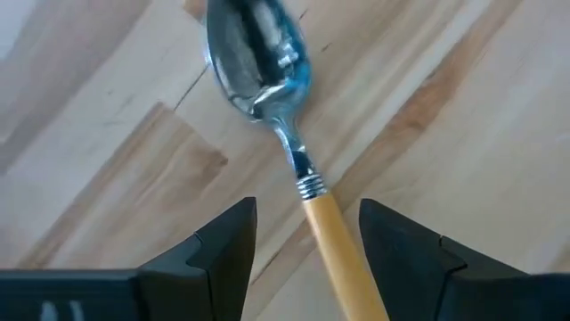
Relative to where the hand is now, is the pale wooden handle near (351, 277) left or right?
The pale wooden handle near (351, 277)? right.
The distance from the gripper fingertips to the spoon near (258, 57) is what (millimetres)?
Looks like 69 millimetres.
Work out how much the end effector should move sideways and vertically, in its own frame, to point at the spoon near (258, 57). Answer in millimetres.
The gripper should go 22 millimetres to the left and 56 millimetres up.
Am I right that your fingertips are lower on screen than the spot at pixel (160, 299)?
No.
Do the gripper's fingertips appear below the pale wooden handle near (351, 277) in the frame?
No.
